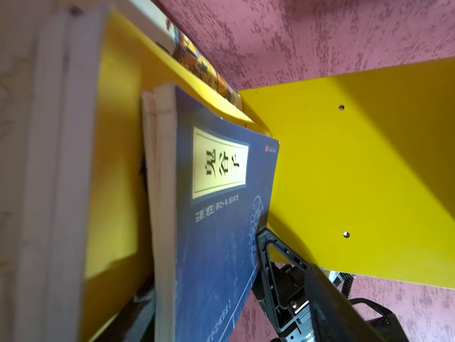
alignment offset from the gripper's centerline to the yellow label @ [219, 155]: left by 0.008 m and up by 0.040 m
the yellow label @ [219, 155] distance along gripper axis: 0.035 m
